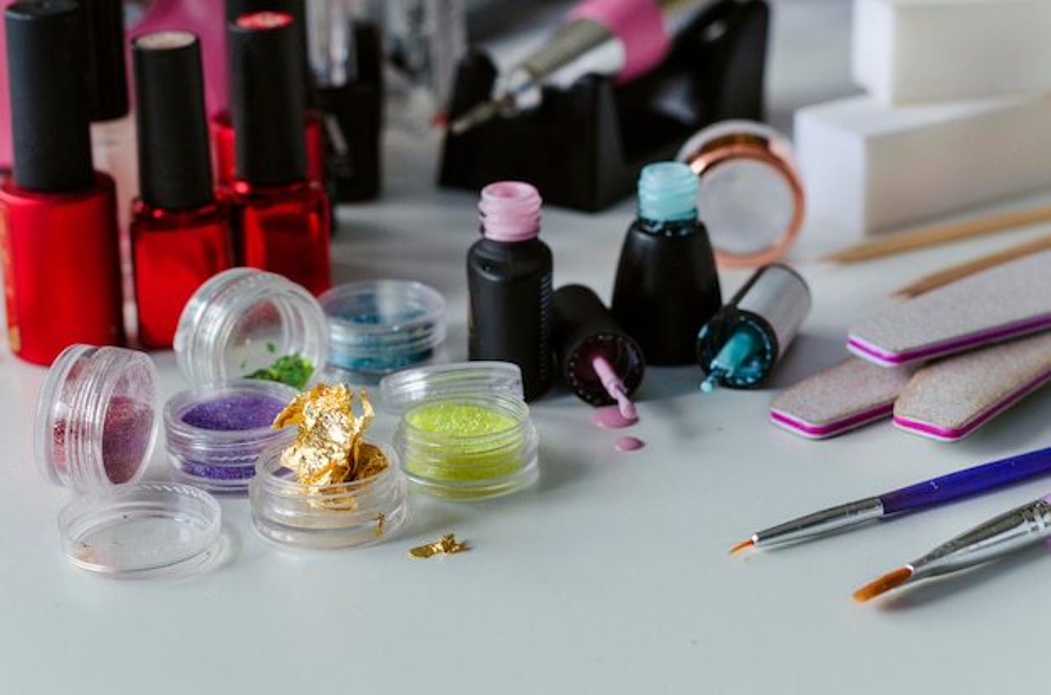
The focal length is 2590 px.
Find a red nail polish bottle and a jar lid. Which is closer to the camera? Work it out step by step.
Red nail polish bottle: at (172, 185), depth ≈ 57.2 cm
Jar lid: at (141, 529), depth ≈ 51.4 cm
Comparison: 51.4 < 57.2
Closer to the camera: jar lid
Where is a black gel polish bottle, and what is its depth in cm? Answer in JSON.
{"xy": [511, 286], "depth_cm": 54.8}
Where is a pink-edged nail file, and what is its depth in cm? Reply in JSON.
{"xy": [838, 398], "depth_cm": 55.4}
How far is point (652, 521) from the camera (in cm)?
51.6
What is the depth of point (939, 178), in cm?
66.4
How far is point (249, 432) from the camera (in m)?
0.527
